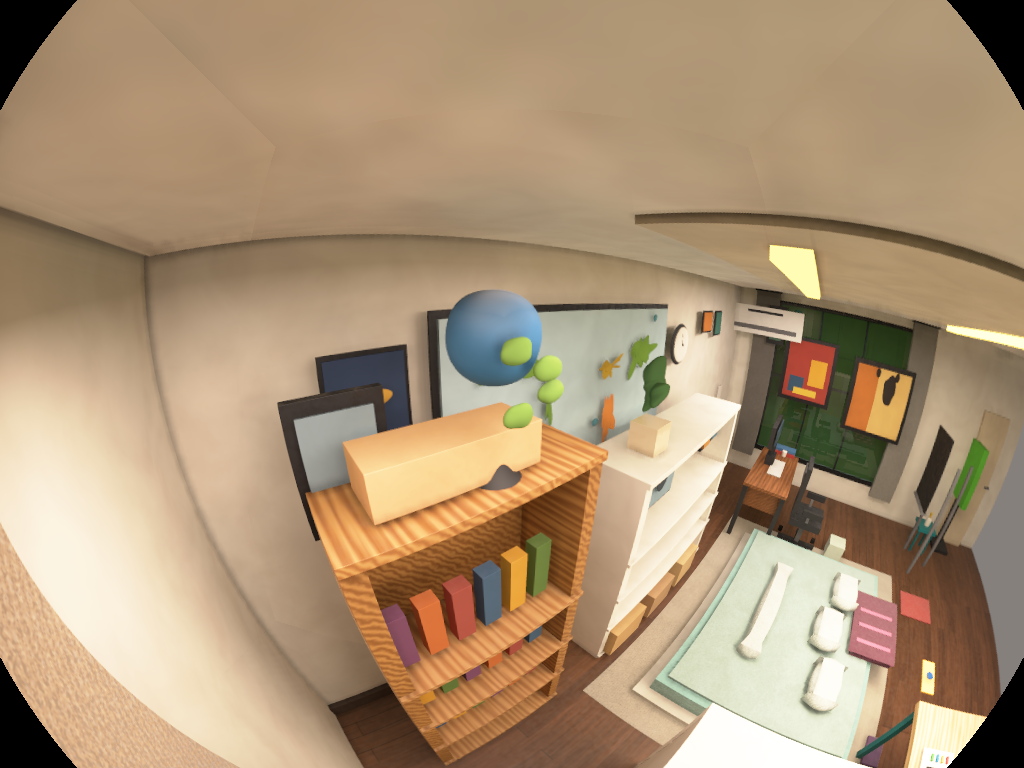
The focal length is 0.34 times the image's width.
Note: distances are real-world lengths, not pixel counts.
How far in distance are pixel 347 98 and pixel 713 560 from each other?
454.3 centimetres

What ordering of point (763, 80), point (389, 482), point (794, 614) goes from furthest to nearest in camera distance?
point (794, 614) → point (389, 482) → point (763, 80)

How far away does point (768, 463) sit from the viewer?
12.136 ft

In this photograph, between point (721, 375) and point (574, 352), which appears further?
point (721, 375)

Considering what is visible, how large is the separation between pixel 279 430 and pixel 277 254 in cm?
70.6

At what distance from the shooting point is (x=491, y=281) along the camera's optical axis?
68.35 inches

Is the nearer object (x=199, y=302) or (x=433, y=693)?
(x=199, y=302)

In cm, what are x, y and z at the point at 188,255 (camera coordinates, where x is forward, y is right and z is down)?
(82.3, -117.8, -46.8)

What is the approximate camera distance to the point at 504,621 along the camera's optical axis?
134.9 cm

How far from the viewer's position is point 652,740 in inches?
56.03

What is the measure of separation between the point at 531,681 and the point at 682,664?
4.063 ft

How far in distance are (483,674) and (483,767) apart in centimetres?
105.0

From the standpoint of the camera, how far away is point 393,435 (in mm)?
1003

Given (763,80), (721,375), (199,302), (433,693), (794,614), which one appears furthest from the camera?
(721,375)

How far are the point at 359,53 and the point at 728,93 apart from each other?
352mm

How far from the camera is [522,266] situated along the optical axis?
184.0 cm

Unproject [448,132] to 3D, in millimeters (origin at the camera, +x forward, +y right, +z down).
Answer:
(393, -88, -349)

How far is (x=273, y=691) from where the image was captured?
835mm

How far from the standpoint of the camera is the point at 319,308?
123.0cm

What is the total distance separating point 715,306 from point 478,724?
4.947 meters

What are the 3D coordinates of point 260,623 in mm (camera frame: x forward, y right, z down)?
(1216, -1349, 1285)

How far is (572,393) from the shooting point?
219.0cm

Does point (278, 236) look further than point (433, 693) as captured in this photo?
No
